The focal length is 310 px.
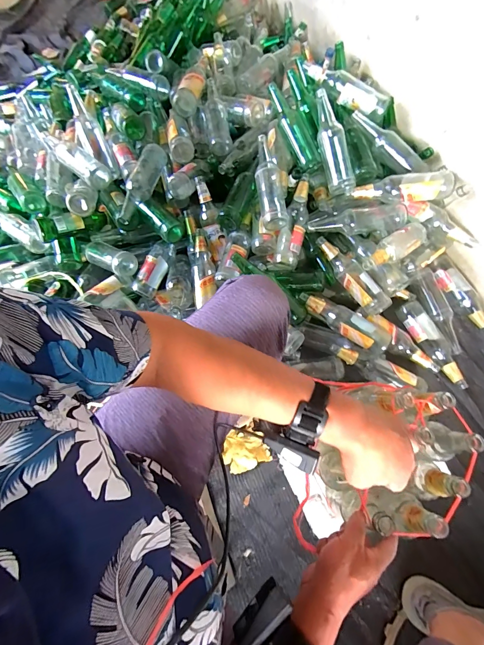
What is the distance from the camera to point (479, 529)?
80.0cm

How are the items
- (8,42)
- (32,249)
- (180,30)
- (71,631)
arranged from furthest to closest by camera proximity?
(8,42), (180,30), (32,249), (71,631)

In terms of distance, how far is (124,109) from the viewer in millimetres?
901

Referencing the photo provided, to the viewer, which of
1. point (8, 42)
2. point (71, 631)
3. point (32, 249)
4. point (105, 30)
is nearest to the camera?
point (71, 631)

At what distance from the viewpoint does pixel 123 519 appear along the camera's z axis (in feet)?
0.773

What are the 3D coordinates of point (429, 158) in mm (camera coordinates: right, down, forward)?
(531, -465, 891)

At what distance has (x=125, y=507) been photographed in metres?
0.239

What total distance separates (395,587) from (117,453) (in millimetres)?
833

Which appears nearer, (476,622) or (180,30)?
(476,622)

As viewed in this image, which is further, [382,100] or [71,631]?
[382,100]

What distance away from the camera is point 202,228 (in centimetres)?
90.1

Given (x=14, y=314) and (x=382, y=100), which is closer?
(x=14, y=314)

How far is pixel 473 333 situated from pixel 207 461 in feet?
2.878

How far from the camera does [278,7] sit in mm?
1337

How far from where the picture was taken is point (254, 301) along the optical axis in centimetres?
45.0

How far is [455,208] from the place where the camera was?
2.893 ft

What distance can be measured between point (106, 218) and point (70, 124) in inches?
12.74

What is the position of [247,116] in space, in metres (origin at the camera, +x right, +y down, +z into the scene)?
(0.016, -0.625, 0.954)

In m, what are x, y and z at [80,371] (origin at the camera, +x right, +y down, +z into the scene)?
(-0.138, 0.042, 0.270)

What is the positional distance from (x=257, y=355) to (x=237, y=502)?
0.578m

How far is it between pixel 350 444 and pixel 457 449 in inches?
10.92

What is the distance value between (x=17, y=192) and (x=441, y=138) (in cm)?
123.1

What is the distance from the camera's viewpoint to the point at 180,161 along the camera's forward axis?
922 mm
